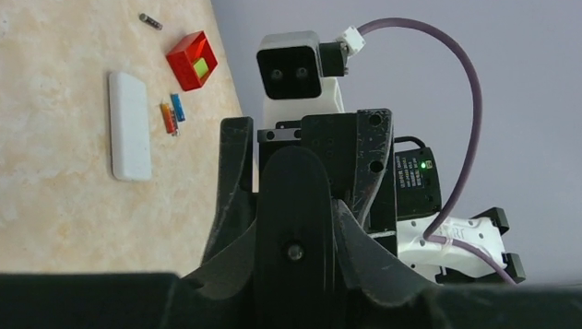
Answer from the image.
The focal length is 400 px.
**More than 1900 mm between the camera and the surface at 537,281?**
no

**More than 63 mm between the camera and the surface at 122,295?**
no

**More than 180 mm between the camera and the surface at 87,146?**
yes

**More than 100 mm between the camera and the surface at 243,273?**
no

